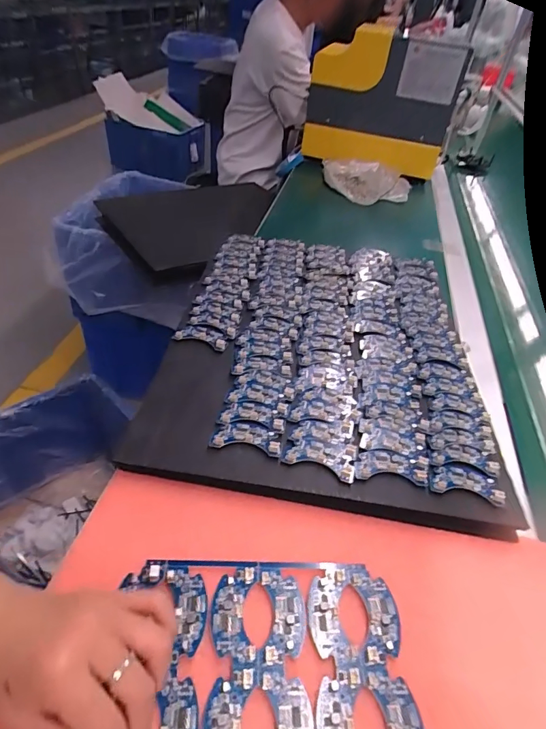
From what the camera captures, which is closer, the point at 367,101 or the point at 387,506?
the point at 387,506

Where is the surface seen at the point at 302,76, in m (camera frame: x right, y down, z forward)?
(0.088, -0.855, 1.312)

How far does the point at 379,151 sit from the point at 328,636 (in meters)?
1.105

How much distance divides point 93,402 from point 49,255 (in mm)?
426

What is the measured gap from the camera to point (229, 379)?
1.578ft

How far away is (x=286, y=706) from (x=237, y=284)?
48.2 cm

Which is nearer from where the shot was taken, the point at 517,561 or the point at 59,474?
the point at 517,561

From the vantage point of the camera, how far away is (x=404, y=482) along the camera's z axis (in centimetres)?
40.0

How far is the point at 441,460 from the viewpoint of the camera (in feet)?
1.377

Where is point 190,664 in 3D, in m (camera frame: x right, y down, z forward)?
(-0.055, 0.200, 0.294)

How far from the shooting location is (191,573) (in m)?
0.337

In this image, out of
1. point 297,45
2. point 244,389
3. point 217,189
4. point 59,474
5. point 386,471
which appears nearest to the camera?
point 386,471

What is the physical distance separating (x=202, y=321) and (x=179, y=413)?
16.0 cm

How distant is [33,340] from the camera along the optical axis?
177.1 cm

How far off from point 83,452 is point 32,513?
178 millimetres

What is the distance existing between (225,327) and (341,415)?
189mm

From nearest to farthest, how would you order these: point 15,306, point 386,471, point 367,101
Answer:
1. point 386,471
2. point 367,101
3. point 15,306

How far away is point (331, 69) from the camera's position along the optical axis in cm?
99.3

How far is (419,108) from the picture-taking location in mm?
1028

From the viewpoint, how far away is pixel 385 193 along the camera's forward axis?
39.84 inches

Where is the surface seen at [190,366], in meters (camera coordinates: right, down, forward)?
(-0.092, 0.002, 0.494)

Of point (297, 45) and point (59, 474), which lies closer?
point (59, 474)

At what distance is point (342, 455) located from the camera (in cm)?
41.2
